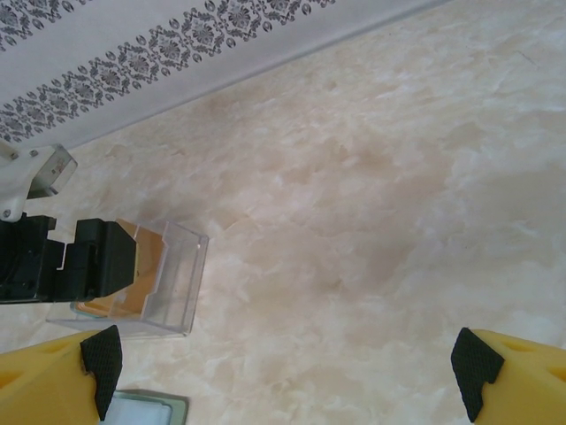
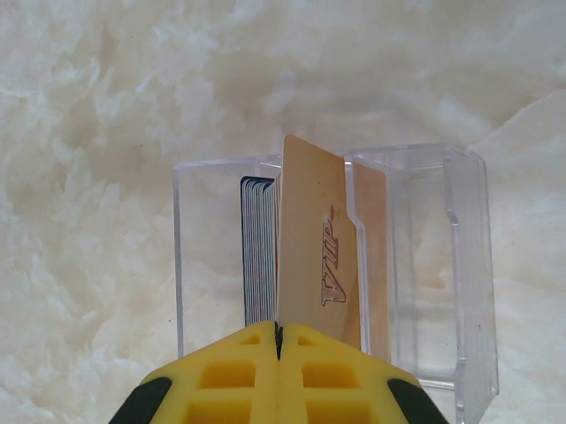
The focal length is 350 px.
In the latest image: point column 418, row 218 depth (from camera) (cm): 16.2
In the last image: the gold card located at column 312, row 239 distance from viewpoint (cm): 10.8
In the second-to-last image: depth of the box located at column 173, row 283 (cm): 36.2
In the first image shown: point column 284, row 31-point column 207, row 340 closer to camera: point column 207, row 340
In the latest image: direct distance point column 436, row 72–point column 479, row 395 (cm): 14.7
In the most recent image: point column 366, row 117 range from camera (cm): 17.2
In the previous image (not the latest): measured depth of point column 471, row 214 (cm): 27.3
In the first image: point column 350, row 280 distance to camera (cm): 28.5
